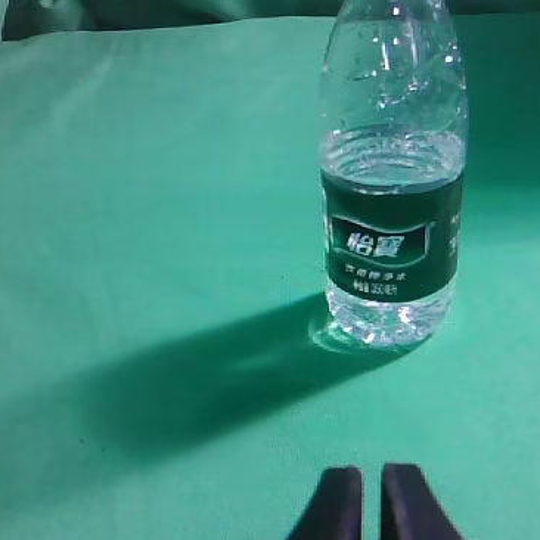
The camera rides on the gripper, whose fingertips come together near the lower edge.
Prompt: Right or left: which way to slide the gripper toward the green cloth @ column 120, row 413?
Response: Left.

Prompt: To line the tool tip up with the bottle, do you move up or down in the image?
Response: Up.

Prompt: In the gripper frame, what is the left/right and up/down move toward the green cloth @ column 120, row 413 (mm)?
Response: Left: 105 millimetres, down: 70 millimetres.

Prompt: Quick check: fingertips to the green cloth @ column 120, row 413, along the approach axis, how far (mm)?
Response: Approximately 171 millimetres.

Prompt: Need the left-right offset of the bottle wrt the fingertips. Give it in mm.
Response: Right: 8 millimetres.

